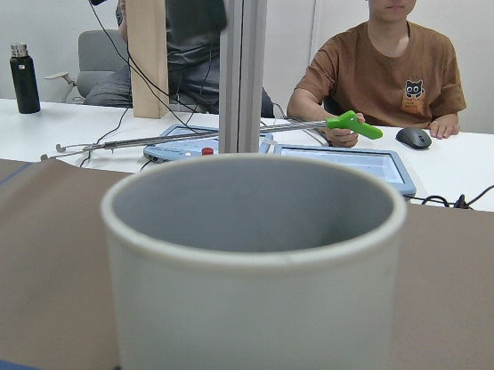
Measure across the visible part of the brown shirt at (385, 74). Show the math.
True span ≈ 52.0 cm
Edges: (306, 71), (459, 77)
Span in pixels = √((459 - 306)² + (77 - 71)²) = 153 px
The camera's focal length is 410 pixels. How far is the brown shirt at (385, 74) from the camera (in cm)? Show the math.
Depth = focal length × true span / span in pixels = 410 × 52.0 / 153 = 139.3 cm
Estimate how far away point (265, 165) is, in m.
0.17
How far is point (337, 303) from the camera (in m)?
0.10
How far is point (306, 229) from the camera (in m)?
0.17
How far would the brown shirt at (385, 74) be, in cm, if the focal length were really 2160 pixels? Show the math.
Depth = focal length × true span / span in pixels = 2160 × 52.0 / 153 = 734.1 cm
